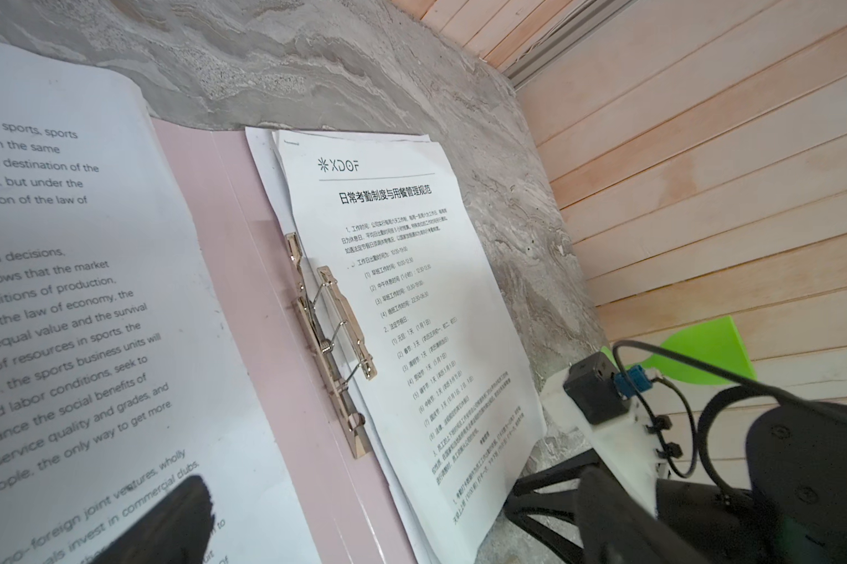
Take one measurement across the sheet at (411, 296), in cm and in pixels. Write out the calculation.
Real span ≈ 30.7 cm
Edges: (349, 140), (497, 513)
Span in the image = √((497 − 349)² + (513 − 140)²) = 401 px
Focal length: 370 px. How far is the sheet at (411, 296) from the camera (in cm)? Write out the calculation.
Depth = focal length × real span / span in the image = 370 × 30.7 / 401 = 28.3 cm
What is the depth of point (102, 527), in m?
0.14
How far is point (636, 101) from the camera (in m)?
0.63
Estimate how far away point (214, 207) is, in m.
0.21
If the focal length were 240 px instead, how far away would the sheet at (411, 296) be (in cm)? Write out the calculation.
Depth = focal length × real span / span in the image = 240 × 30.7 / 401 = 18.4 cm
